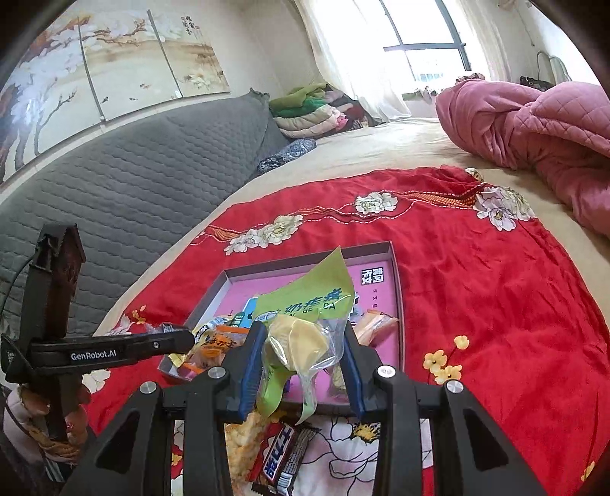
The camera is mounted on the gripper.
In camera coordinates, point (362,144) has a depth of 103.6 cm.
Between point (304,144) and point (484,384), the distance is 150.7 cm.
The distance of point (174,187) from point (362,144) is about 90.7 cm.
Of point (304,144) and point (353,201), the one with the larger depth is point (304,144).
